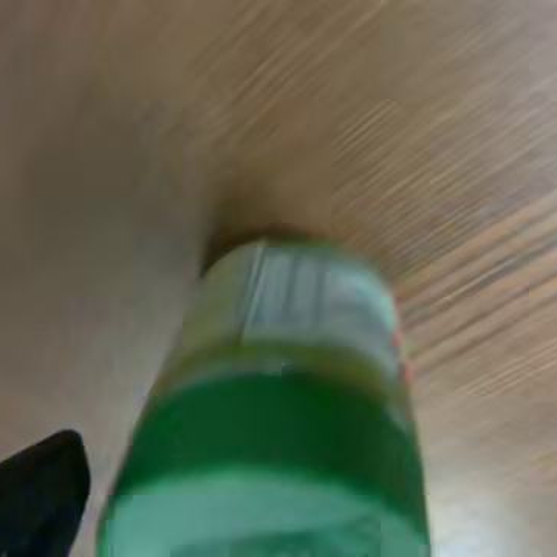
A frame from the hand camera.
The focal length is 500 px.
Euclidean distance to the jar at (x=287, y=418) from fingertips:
0.4 inches.
